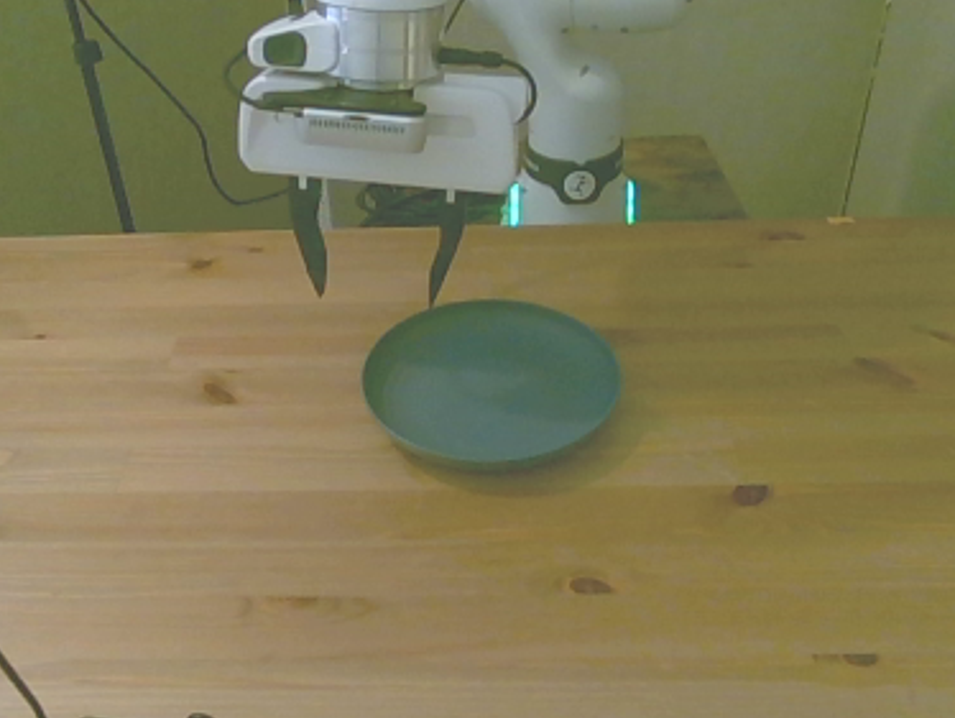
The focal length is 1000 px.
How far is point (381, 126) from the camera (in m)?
0.693
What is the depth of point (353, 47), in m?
0.645
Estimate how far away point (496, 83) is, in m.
0.679
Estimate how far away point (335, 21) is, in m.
0.643
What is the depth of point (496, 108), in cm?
67.3
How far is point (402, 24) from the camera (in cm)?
63.9
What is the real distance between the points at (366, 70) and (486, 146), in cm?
9.9
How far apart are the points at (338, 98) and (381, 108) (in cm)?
3.1
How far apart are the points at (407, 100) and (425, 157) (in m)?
0.042
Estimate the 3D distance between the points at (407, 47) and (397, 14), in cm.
2.2
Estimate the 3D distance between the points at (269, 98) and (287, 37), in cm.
5.2
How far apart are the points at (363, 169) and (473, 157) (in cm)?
7.9
